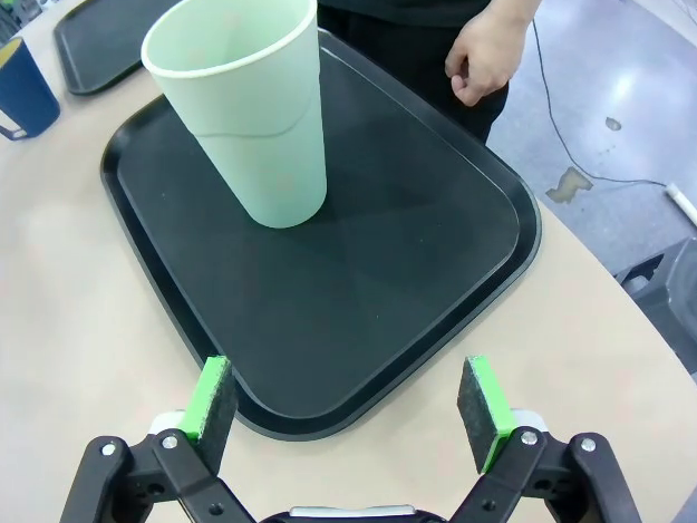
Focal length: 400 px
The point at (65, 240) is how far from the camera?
Looks like 0.318 metres.
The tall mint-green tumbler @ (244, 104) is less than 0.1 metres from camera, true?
No.
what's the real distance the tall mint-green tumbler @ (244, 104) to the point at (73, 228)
I'd say 0.267 metres.
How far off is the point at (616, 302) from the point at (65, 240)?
That's roughly 0.487 metres.
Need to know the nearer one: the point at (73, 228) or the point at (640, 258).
The point at (73, 228) is nearer the lens.
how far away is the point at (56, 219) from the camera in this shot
Roughly 0.328 metres from the viewpoint.
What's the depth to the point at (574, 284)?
0.276 metres.
